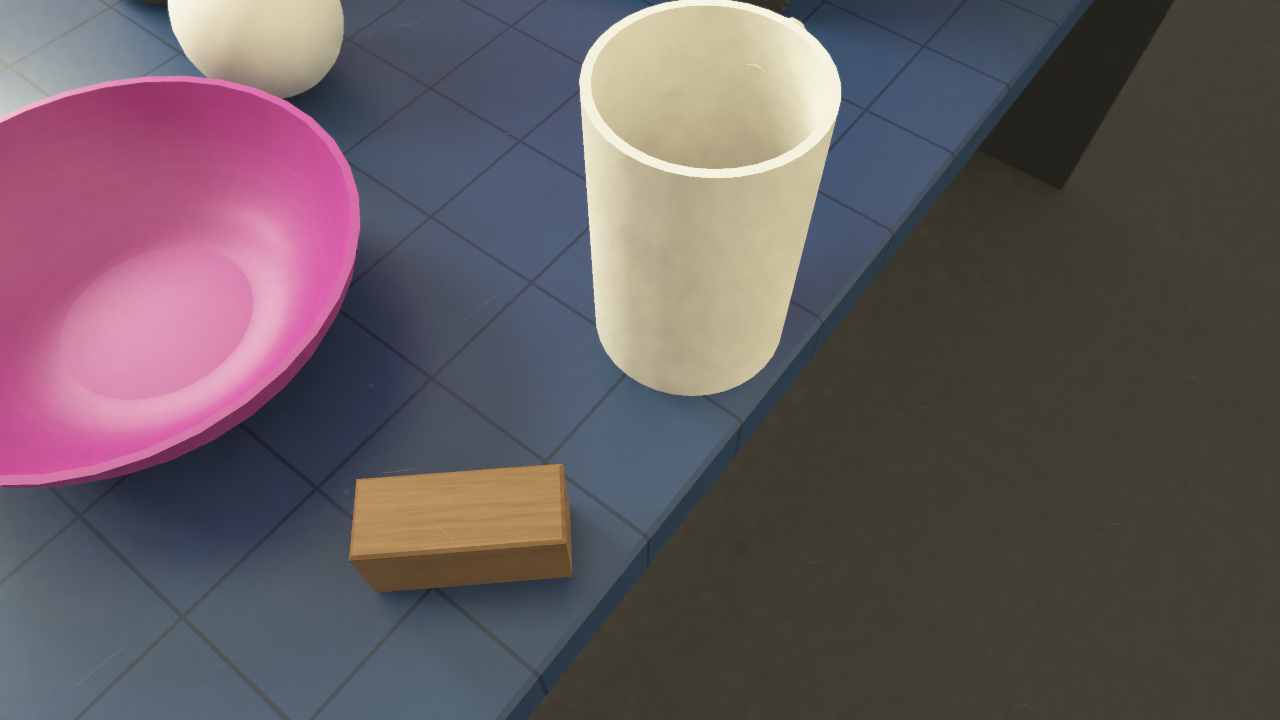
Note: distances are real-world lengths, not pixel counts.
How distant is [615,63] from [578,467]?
12.9 centimetres

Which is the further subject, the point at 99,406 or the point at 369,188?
the point at 369,188

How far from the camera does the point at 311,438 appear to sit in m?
0.30

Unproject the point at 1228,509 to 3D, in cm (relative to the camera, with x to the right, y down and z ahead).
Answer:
(63.4, 16.1, 94.7)

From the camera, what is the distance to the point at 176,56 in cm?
40.2

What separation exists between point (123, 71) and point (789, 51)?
0.31 metres

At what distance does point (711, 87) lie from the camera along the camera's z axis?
27.6cm

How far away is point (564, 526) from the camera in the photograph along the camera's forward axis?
25.1 cm

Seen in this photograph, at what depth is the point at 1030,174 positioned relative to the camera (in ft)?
3.94

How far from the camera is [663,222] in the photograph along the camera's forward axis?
0.23m

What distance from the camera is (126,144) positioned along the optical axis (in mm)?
338

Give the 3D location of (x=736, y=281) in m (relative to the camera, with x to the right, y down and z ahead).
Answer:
(0.028, -0.023, 0.254)

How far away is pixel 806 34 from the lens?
245 mm

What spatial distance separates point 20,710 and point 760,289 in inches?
9.74

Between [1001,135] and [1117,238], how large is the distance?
0.20 m

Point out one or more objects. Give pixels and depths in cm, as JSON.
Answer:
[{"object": "block", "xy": [462, 528], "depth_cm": 25.0}, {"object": "bowl", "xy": [159, 269], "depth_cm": 33.3}]

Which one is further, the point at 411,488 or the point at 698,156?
the point at 698,156
